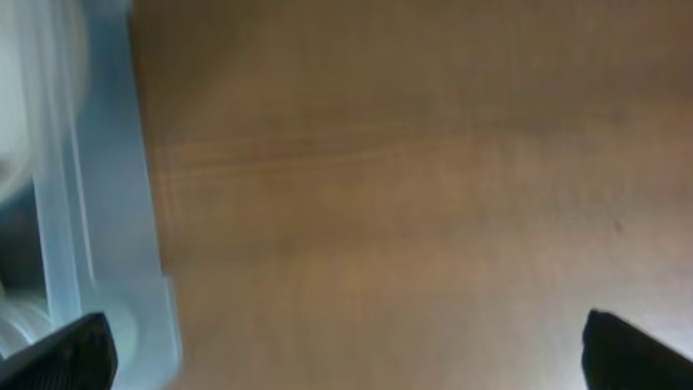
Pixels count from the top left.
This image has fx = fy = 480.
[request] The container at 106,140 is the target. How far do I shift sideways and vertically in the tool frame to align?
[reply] 17.5 centimetres left; 6.2 centimetres down
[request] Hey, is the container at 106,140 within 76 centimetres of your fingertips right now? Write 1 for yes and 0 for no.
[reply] 1
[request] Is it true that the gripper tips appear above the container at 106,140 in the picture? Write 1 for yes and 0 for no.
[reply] 0
